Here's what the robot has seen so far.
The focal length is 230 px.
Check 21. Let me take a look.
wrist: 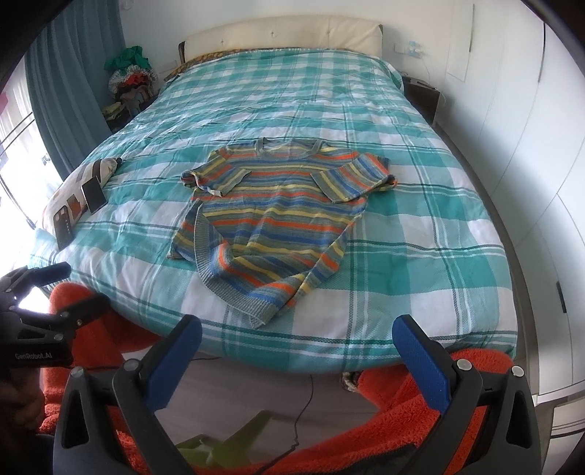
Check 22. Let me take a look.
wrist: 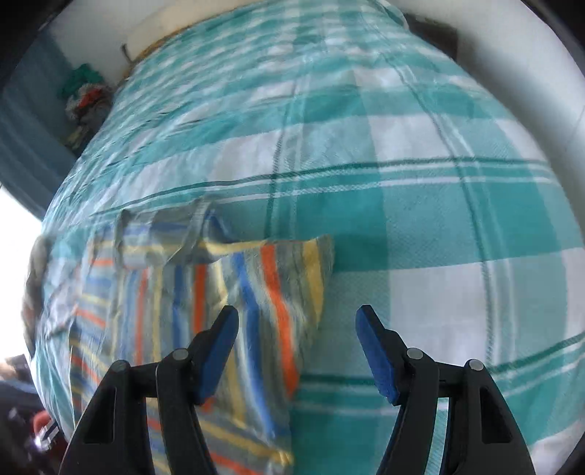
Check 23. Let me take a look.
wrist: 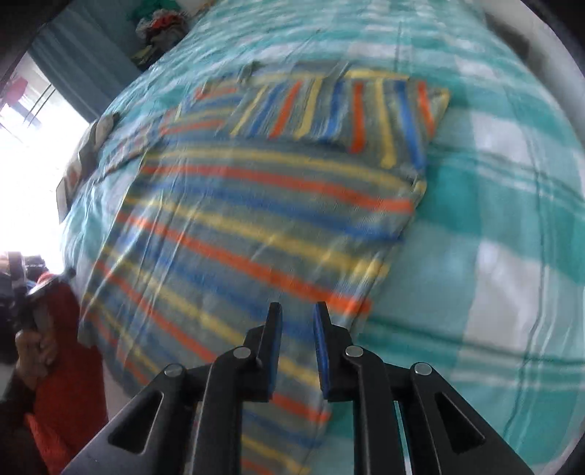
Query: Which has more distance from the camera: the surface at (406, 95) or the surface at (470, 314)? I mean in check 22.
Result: The surface at (406, 95).
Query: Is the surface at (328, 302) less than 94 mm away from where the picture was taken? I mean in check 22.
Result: No.
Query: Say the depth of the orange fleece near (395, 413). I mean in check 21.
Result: 197 mm.
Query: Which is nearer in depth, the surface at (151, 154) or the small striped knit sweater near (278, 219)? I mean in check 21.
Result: The small striped knit sweater near (278, 219).
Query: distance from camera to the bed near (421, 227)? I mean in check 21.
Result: 385 mm.
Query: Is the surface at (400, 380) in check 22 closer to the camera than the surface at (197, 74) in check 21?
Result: Yes.
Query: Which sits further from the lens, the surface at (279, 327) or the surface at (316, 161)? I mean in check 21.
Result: The surface at (316, 161).
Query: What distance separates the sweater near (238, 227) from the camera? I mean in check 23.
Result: 185 mm.
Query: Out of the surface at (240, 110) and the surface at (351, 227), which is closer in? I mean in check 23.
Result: The surface at (351, 227).
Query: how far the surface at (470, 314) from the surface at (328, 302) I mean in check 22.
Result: 99 mm.
